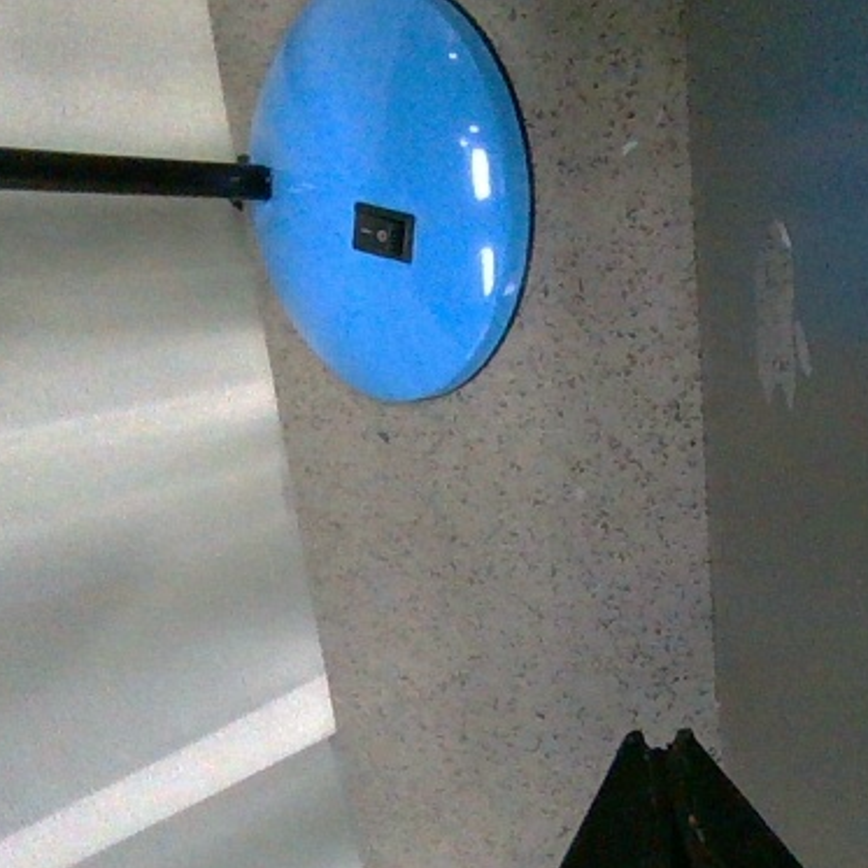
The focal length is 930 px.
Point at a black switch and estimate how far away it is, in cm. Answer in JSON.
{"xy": [385, 229], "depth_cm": 29.1}
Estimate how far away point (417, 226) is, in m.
0.292
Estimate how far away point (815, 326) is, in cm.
23.4
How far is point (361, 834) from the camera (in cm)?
48.6
